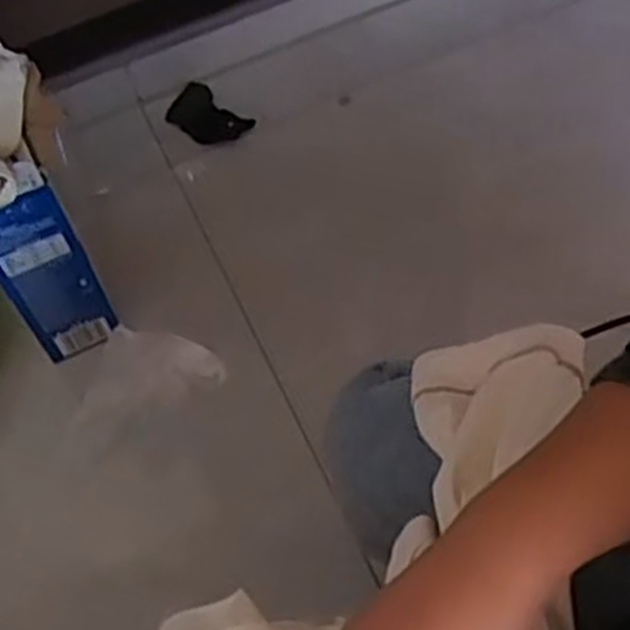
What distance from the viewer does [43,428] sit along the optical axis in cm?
135.0

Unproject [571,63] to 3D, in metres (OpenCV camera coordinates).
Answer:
(0.461, -0.451, 1.672)

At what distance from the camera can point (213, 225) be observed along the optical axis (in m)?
1.484

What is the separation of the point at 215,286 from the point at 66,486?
1.414ft

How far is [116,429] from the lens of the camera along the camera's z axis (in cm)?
122.0

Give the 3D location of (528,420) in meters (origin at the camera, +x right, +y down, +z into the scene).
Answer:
(0.128, 0.063, 0.552)

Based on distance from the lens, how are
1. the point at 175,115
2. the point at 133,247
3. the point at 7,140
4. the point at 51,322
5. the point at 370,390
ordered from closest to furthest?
the point at 370,390, the point at 7,140, the point at 51,322, the point at 133,247, the point at 175,115

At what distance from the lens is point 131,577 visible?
3.791 ft

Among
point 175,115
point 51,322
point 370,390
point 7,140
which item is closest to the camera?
point 370,390

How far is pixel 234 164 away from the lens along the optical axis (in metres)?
1.529

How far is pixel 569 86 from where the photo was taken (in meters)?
1.668

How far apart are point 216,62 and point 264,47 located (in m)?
0.091

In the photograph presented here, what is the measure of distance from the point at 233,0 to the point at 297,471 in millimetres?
832

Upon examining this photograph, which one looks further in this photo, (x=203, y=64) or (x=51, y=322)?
(x=203, y=64)

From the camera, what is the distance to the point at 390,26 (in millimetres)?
1608

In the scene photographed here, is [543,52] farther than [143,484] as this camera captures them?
Yes

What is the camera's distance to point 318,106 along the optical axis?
1567mm

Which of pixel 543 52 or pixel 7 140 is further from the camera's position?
pixel 543 52

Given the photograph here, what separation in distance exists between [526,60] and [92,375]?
94.5 centimetres

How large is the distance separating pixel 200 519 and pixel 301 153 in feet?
2.130

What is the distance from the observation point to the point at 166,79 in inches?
63.08

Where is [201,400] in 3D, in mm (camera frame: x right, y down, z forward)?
(-156, 118, 1269)

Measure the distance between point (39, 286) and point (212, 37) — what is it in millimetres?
647
